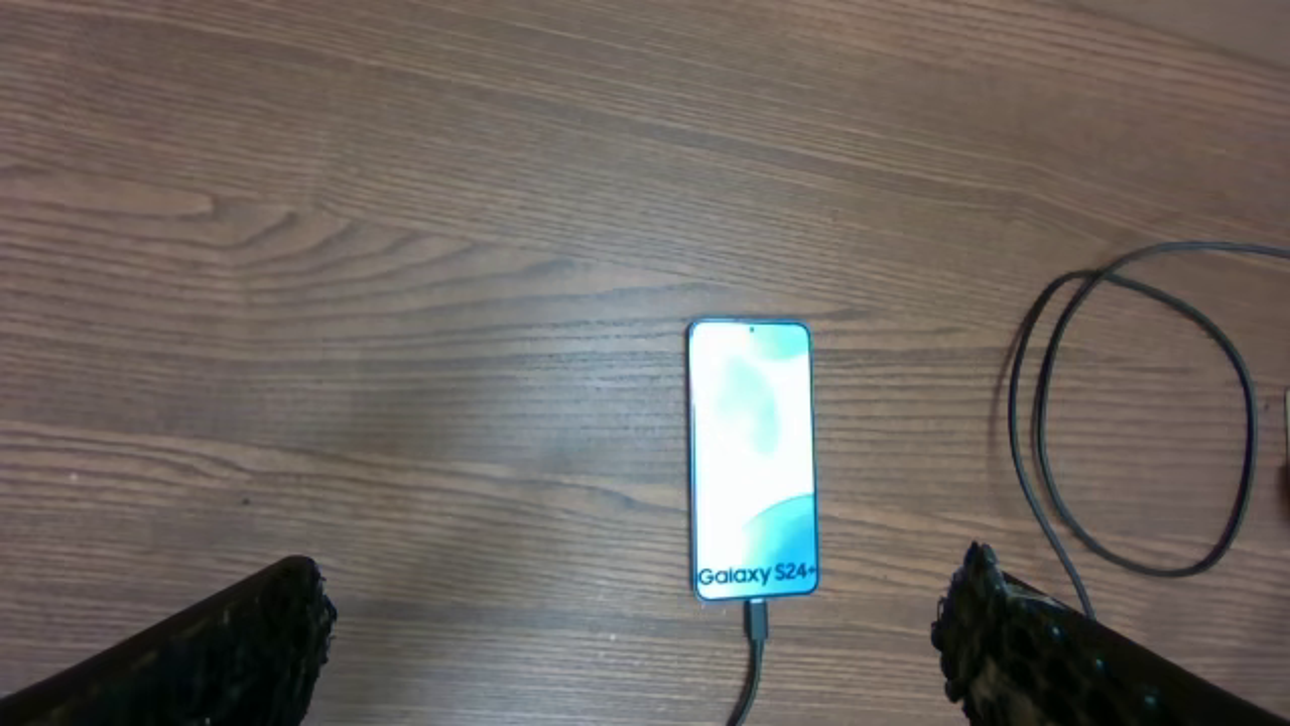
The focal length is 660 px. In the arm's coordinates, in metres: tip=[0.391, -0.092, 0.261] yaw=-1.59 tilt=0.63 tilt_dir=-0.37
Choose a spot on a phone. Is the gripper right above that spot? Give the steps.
Phone: pixel (754, 515)
Where the gripper would land: (521, 489)
Offset right in the image ~ 0.129 m
Offset up in the image ~ -0.014 m
Image right, in the arm's axes = (cos(yaw), sin(yaw)) = (cos(-1.59), sin(-1.59)) = (-0.019, -1.000)
Image up, in the arm's axes = (-sin(yaw), cos(yaw)) = (1.000, -0.019)
Move = offset right * image right + offset up * image up = 0.129 * (-0.019, -1.000) + (-0.014) * (1.000, -0.019) = (-0.016, -0.129) m
Goal = tip + move = (0.391, -0.092) + (-0.016, -0.129) = (0.375, -0.221) m
Length of the move = sqrt((-0.016)**2 + (-0.129)**2) = 0.130 m
Lined up (within 0.02 m)? 0.130 >= 0.02, so no
